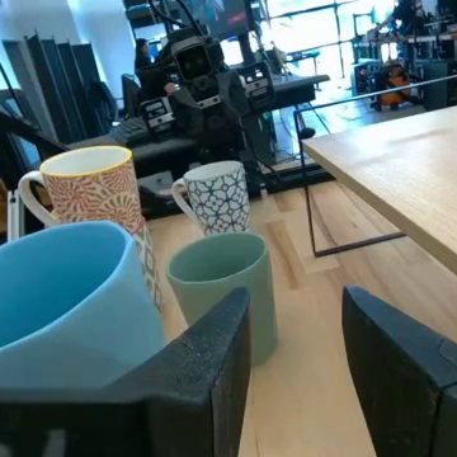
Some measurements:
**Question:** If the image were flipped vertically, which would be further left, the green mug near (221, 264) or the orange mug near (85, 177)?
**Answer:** The orange mug

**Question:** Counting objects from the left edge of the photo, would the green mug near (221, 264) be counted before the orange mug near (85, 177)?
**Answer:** No

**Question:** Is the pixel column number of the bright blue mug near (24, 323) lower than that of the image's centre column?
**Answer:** Yes

